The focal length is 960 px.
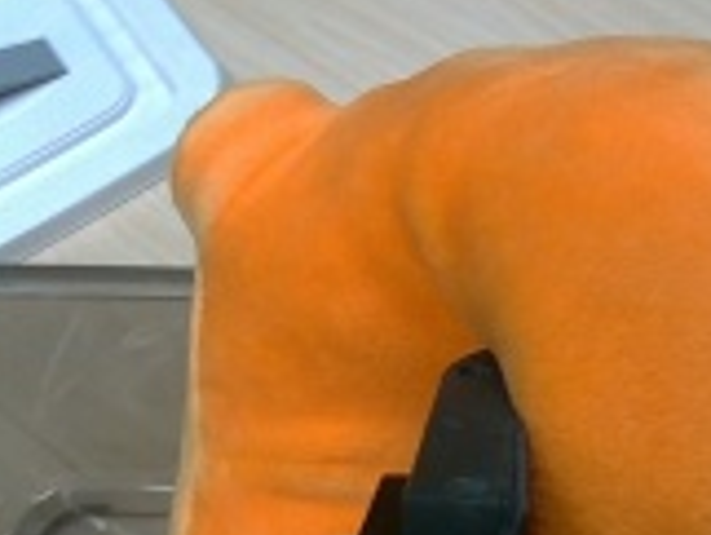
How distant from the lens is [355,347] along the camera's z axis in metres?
0.14

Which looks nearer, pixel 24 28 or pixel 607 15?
pixel 607 15

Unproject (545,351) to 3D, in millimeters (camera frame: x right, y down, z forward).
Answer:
(18, 8, 87)

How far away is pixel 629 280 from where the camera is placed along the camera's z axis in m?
0.08

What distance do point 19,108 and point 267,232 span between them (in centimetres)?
38.1

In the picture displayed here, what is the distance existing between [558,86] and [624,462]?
0.135 feet

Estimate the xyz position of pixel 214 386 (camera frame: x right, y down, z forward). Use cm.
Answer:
(-2.1, 1.9, 15.5)

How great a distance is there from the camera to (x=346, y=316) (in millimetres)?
135

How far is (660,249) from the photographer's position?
0.275ft

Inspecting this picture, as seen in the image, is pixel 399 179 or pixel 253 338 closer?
pixel 399 179

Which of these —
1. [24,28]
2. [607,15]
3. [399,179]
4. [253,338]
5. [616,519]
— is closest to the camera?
[616,519]

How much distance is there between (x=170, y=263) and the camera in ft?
1.46

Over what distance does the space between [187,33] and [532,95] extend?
0.42 m

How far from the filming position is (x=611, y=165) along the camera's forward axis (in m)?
0.09

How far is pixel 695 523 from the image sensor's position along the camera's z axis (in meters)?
0.08

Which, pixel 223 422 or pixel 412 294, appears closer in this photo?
pixel 412 294

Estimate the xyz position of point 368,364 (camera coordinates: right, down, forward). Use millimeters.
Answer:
(2, 13, 135)

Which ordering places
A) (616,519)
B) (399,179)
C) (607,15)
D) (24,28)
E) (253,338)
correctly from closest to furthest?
1. (616,519)
2. (399,179)
3. (253,338)
4. (607,15)
5. (24,28)

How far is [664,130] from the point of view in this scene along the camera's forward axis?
0.09 m

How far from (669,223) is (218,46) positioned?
442mm

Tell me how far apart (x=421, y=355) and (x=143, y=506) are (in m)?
0.28

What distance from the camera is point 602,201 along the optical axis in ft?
0.29

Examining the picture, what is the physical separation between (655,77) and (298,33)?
42.4 cm
